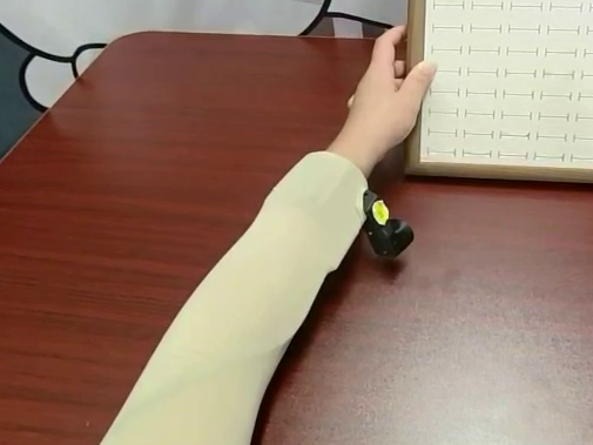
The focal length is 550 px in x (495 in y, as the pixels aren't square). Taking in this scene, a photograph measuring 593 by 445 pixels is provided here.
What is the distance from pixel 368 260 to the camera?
463 mm

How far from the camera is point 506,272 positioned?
17.01 inches

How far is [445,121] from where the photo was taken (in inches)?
18.42

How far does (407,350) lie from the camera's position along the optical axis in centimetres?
41.1

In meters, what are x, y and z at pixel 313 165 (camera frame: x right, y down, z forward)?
(0.012, -0.046, 0.402)

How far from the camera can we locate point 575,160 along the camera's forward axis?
450 mm

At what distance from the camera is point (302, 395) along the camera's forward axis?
409mm

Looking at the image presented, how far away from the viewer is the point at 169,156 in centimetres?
59.3

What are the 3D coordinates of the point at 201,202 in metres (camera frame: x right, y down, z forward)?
(-0.087, -0.023, 0.541)

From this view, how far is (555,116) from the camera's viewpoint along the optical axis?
1.434ft

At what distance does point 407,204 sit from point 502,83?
148 mm

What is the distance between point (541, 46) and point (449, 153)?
0.13 meters

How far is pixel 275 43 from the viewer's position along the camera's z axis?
27.71 inches

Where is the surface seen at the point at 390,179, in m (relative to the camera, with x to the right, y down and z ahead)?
(0.090, -0.045, 0.521)

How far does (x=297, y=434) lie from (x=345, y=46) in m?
0.50
